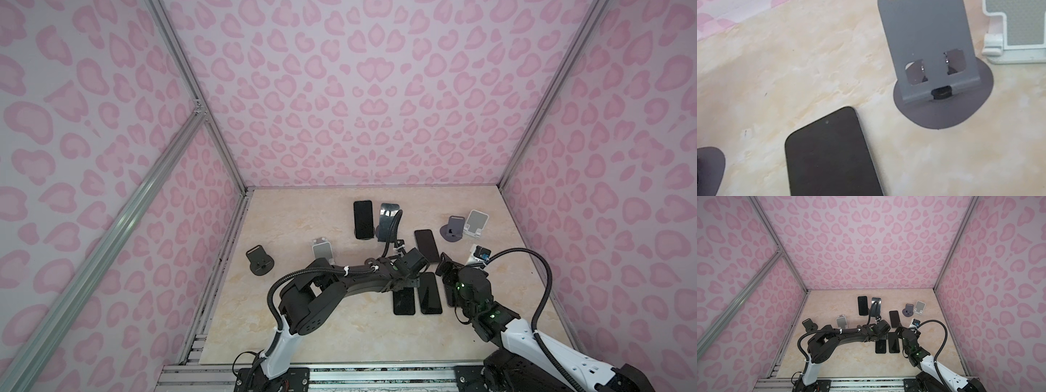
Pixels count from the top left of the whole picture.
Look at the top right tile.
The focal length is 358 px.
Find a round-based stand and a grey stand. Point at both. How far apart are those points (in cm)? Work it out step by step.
Round-based stand: at (707, 165), depth ≈ 34.6 cm
Grey stand: at (935, 44), depth ≈ 25.7 cm
Offset in the image plane ≈ 22.7 cm
Depth offset = 34.6 - 25.7 = 8.9 cm
Total distance = √(offset in the image plane² + depth offset²) = √(22.7² + 8.9²) = 24.4 cm
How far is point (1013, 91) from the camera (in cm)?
28.8
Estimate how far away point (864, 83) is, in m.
0.350
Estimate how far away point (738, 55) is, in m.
0.457
